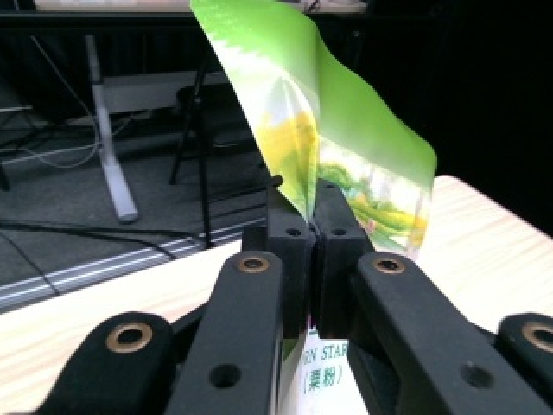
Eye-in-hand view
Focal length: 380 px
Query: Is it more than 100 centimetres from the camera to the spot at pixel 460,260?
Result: No
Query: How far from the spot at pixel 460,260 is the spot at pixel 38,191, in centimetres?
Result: 149.9 centimetres
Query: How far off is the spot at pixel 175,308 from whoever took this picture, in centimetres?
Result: 38.6 centimetres
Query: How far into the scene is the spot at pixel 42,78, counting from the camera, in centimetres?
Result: 161.2 centimetres
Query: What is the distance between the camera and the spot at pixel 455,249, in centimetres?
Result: 50.5 centimetres
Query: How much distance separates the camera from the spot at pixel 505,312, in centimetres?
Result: 43.2 centimetres
